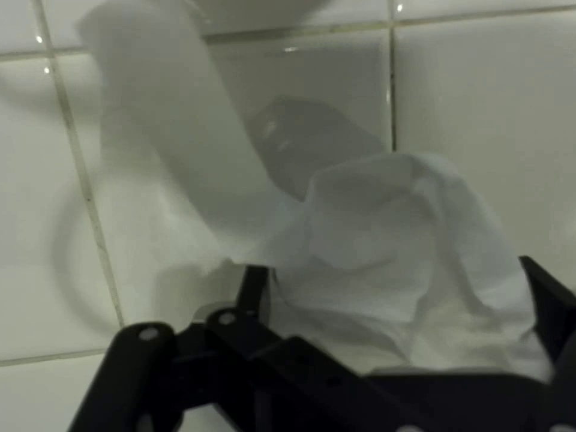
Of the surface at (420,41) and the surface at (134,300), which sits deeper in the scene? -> The surface at (134,300) sits farther back.
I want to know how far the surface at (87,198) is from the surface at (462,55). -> Just about 143 mm.
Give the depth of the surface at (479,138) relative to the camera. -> Estimated at 160 mm.
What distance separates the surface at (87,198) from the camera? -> The surface at (87,198) sits about 164 mm away.
